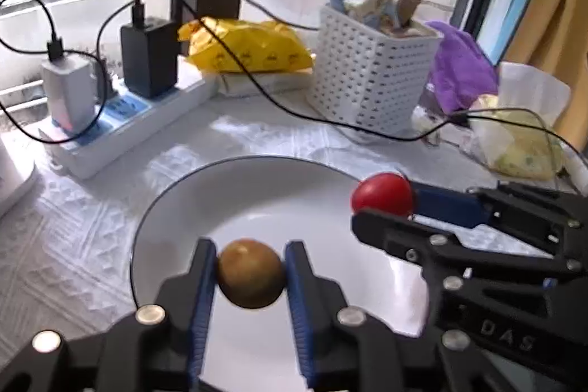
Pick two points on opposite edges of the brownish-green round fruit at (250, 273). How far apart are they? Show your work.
True span ≈ 2.4 cm
Endpoints: (249, 239), (252, 310)
Span in the image = √((252 − 249)² + (310 − 239)²) = 71 px
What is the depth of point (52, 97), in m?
0.246
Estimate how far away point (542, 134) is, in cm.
29.1
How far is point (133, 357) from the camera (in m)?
0.061
